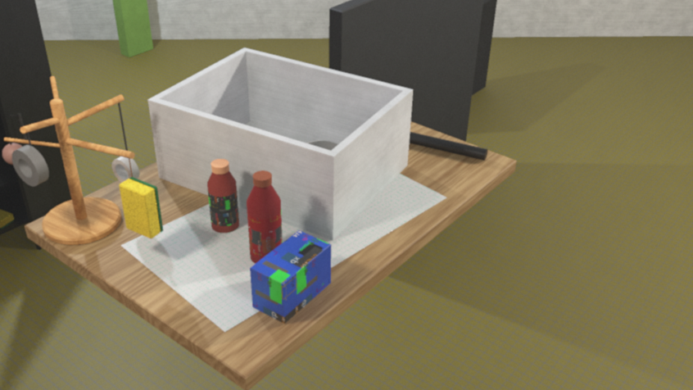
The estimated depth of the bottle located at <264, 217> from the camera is 1.17 m.
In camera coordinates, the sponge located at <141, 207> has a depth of 1.14 m.
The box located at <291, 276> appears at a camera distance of 1.07 m.
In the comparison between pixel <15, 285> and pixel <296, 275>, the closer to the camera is pixel <296, 275>.
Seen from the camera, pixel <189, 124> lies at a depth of 1.33 m.
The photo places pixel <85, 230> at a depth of 1.27 m.
